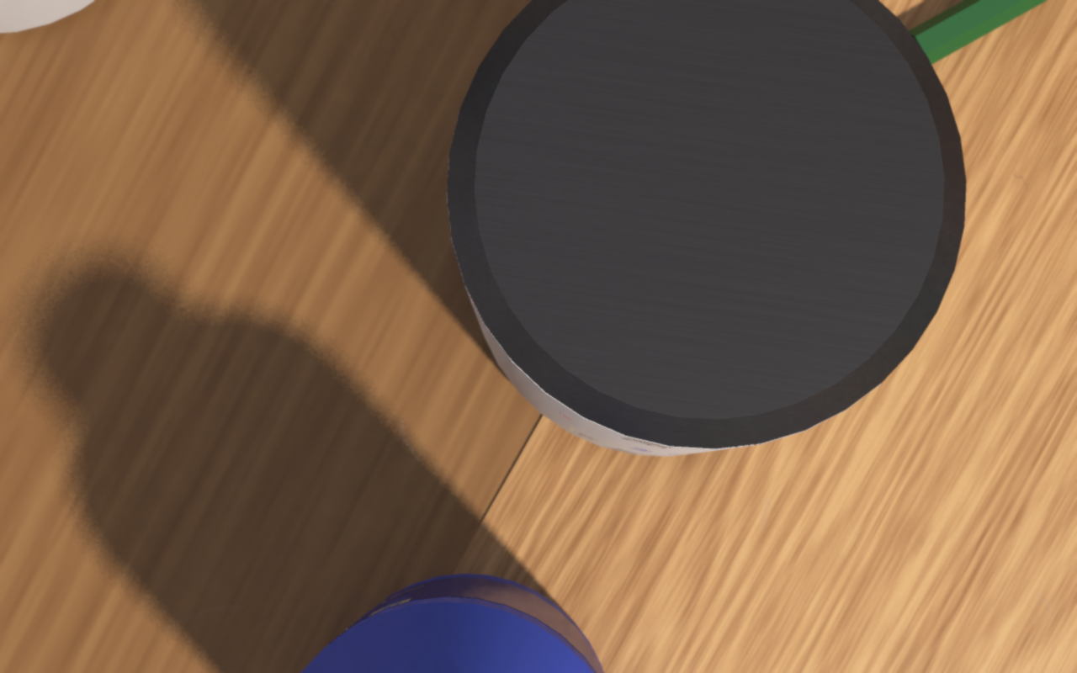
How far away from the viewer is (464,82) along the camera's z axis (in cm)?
37.8

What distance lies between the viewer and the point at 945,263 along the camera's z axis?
0.267 m

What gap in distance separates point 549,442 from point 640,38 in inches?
4.87

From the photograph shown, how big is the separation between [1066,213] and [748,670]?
11.0cm

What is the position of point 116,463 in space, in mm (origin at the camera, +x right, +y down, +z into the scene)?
(-83, 25, 373)

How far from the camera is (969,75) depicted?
378 mm

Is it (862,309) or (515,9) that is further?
(515,9)

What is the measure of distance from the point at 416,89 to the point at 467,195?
0.383 ft

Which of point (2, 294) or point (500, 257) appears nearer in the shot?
point (500, 257)

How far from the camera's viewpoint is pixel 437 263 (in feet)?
1.233

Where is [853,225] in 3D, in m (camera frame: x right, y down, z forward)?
(0.044, -0.016, 0.265)

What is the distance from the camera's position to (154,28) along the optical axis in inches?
14.93

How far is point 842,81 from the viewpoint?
266 mm

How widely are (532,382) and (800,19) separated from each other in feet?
0.210

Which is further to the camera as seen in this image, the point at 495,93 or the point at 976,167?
the point at 976,167

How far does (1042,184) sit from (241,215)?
15.9cm

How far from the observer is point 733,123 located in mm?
266

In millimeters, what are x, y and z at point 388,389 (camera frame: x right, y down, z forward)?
(-30, 10, 374)

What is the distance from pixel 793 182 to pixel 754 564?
0.409 feet

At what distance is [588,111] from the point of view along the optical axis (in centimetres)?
26.6

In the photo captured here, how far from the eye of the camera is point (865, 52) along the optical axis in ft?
0.875
